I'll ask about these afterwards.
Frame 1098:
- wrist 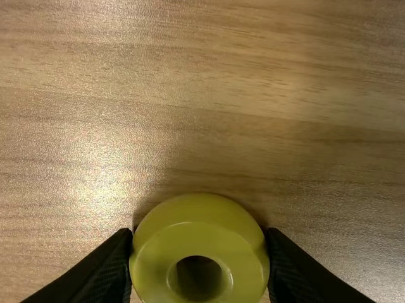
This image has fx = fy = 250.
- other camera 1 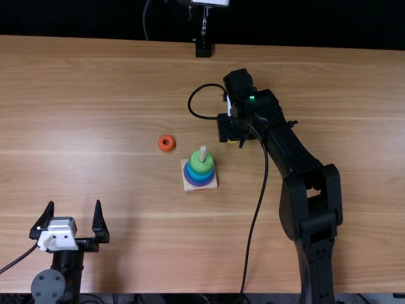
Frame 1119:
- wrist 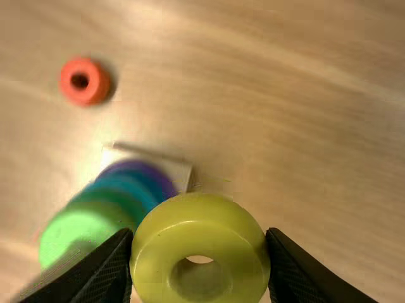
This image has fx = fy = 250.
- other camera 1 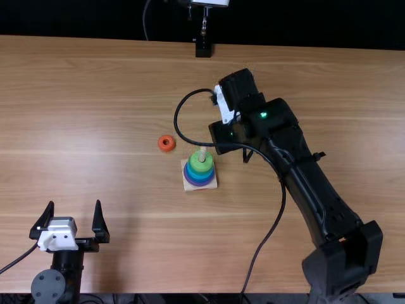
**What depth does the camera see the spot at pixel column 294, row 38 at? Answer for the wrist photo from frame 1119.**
The camera is 8.7 inches from the spot at pixel column 294, row 38.

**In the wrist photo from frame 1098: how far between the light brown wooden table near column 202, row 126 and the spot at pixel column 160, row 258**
Roughly 1.8 inches in a straight line.

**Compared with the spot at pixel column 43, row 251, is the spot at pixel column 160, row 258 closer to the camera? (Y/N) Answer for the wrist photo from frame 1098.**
Y

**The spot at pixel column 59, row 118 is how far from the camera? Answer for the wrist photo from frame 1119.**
Around 9.6 inches.

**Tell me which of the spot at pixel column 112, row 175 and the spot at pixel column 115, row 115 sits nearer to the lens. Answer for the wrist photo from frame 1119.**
The spot at pixel column 112, row 175, by the look of it.

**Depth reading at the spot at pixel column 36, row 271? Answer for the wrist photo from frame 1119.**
Roughly 10.3 inches from the viewpoint.

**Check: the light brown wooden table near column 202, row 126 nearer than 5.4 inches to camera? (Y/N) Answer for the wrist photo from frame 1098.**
Y

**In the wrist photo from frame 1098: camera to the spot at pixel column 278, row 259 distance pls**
I'd estimate 3.1 inches.

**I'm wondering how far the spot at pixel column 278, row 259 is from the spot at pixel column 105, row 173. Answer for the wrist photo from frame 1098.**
The distance is about 2.7 inches.

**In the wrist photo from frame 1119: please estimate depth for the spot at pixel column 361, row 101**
Roughly 8.8 inches from the viewpoint.

